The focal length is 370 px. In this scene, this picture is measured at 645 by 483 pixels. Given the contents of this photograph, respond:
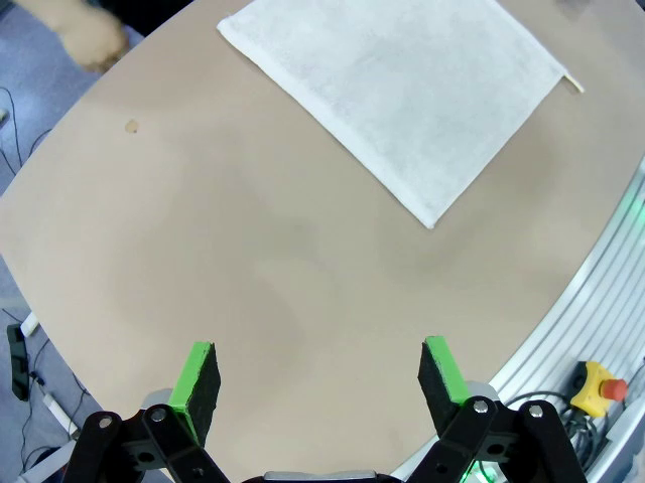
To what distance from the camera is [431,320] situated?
369 mm

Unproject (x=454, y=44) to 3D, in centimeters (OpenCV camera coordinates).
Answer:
(16.9, -25.8, 39.7)

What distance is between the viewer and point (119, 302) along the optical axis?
35.8 centimetres

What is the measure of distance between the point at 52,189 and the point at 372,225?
0.388 m

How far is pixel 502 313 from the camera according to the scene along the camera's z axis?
1.221 ft

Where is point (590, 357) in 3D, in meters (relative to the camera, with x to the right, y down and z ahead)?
(0.483, 0.199, 0.512)

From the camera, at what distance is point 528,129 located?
39.2cm

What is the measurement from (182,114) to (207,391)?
0.345 metres

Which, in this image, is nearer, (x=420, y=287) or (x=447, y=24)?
(x=420, y=287)

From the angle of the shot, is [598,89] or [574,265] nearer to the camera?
[574,265]

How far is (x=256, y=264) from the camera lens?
36.7 cm

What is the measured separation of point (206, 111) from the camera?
377mm

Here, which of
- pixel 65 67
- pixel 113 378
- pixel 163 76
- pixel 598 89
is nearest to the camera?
pixel 113 378

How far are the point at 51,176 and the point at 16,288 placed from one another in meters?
1.244

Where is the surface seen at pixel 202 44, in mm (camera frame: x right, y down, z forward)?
(-146, -248, 384)

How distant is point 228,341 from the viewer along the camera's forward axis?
0.360 meters

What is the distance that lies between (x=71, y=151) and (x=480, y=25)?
558 millimetres

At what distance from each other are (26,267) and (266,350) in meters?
0.326

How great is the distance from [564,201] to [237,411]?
1.500 ft

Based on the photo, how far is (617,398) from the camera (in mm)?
403

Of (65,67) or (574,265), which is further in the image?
(65,67)

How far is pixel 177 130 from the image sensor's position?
375 millimetres

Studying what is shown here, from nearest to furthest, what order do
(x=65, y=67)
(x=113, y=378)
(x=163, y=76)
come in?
(x=113, y=378)
(x=163, y=76)
(x=65, y=67)
